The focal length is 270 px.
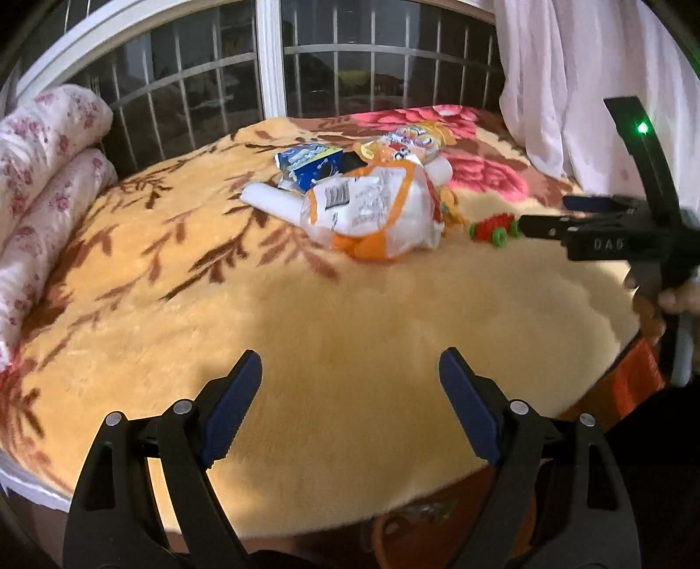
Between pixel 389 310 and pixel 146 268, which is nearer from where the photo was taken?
pixel 389 310

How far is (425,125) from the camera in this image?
0.296m

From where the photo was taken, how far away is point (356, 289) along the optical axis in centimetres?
19.4

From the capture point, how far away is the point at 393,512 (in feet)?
0.317

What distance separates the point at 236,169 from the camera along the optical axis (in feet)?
1.294

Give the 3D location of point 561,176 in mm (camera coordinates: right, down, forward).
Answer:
(497, -256, 453)

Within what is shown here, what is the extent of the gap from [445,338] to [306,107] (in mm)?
757

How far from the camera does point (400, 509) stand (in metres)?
0.098

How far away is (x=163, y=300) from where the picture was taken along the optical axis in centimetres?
19.2

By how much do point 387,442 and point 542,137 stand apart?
2.091 ft

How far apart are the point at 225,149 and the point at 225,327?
1.521 feet

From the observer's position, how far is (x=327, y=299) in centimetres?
18.8

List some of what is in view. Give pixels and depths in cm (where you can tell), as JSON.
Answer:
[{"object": "car", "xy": [495, 228], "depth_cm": 24.1}, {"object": "white roll", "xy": [274, 201], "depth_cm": 28.3}, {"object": "colourful snack wrapper", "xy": [420, 138], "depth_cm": 28.0}, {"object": "bed blanket", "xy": [350, 328], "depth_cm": 16.8}, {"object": "barred window", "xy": [271, 57]}, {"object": "white curtain", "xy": [582, 83]}]

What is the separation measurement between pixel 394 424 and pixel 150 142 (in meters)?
0.902

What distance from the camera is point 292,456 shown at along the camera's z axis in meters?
0.114

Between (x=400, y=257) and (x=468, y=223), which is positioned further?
(x=468, y=223)

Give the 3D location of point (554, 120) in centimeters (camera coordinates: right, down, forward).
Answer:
(45.6, -36.9, 38.7)

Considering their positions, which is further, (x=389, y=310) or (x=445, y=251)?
(x=445, y=251)
